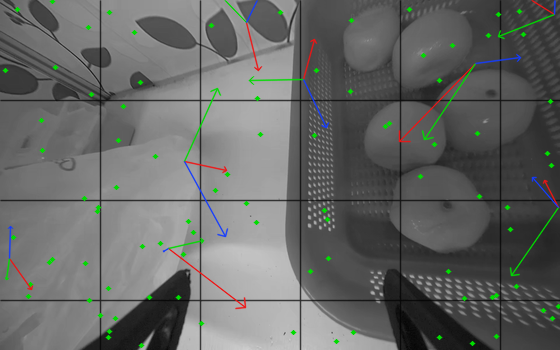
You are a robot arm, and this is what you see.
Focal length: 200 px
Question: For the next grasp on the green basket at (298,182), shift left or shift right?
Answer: right

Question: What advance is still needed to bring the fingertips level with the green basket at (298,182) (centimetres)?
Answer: 10.7 cm

